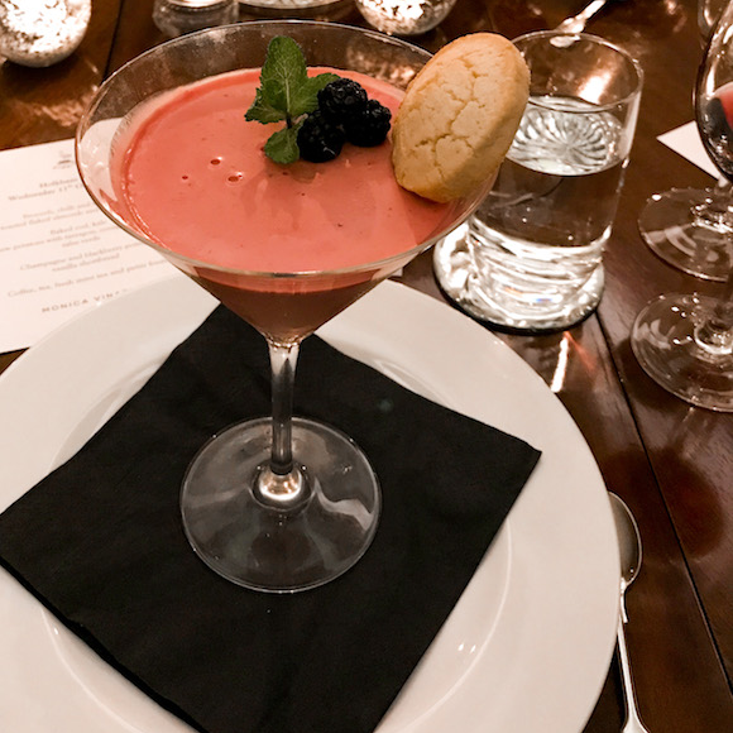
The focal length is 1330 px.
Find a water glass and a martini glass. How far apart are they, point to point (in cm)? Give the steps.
Water glass: pixel (551, 190), depth ~ 48.2 cm
Martini glass: pixel (273, 460), depth ~ 47.5 cm
Gap in the image plane ~ 13.9 cm
Depth gap = 48.2 - 47.5 = 0.7 cm
Distance = sqrt(gap in the image plane**2 + depth gap**2) = sqrt(13.9**2 + 0.7**2) = 13.9 cm
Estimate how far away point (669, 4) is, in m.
0.649
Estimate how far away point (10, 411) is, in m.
0.448
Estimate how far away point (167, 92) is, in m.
0.451
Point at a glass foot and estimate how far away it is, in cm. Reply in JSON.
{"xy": [287, 525], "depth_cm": 46.6}
